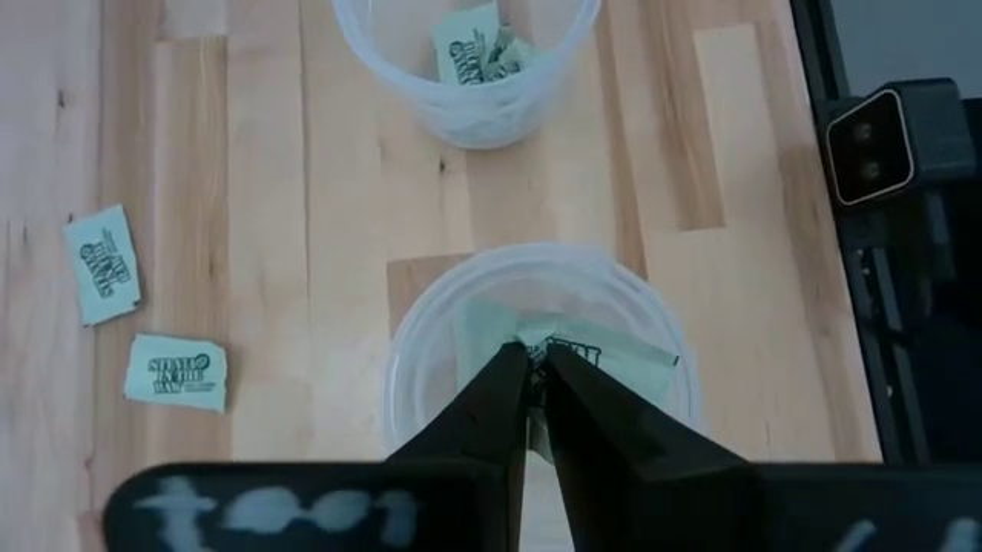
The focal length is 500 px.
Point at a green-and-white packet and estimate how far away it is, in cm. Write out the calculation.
Location: (178, 367)
Opposite edges: (173, 404), (182, 338)
Size in the image = √((182 − 173)² + (404 − 338)²) = 67 px
Physical size ≈ 3.4 cm
Depth = focal length × physical size ÷ size in the image = 500 × 3.4 ÷ 67 = 25.4 cm
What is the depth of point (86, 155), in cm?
28.4
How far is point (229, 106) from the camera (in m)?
0.283
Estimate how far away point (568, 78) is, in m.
0.272
